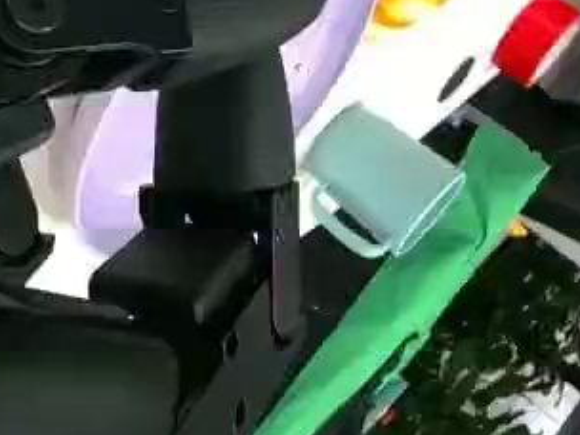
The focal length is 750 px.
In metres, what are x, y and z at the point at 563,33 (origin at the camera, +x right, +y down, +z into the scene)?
(0.280, -0.192, 0.802)

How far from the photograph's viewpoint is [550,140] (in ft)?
5.12

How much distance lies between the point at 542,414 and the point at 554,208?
9.449 ft

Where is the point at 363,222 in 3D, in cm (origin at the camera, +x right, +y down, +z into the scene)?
(5.0, 0.3, 54.5)

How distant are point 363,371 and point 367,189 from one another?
575 millimetres

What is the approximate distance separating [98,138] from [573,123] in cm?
144.4

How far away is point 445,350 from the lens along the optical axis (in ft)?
12.94

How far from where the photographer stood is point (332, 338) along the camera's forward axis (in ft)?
3.32

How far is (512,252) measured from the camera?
3.88 m

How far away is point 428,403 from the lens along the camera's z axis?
4028mm

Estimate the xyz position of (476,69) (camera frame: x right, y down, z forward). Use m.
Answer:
(0.193, -0.157, 0.811)

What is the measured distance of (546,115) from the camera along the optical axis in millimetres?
1585

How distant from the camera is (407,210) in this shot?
0.53 metres

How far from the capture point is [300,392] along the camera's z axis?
96.8cm

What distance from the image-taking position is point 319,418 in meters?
1.01
